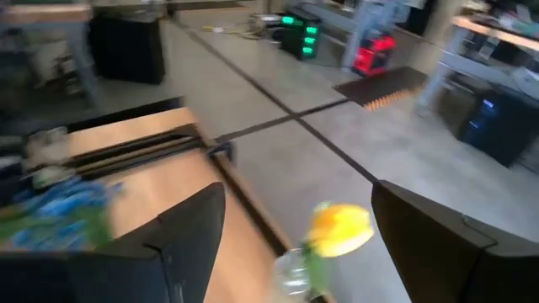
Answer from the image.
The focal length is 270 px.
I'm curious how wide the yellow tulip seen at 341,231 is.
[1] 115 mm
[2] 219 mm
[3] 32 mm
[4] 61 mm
[3] 32 mm
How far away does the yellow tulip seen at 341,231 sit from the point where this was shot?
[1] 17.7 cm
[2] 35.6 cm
[1] 17.7 cm
